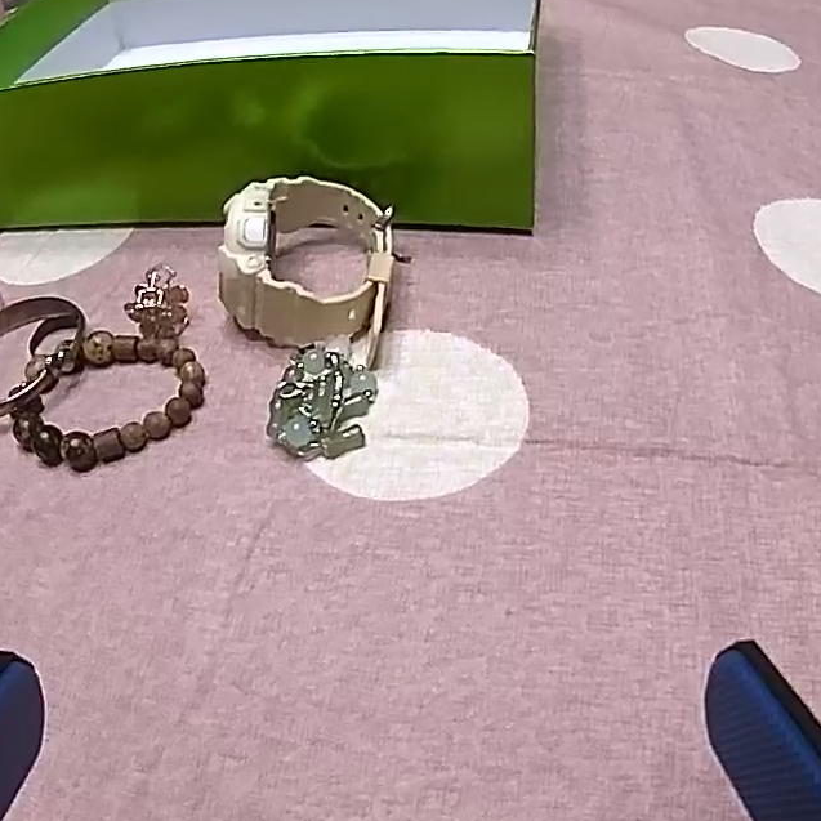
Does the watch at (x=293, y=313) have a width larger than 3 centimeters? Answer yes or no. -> yes
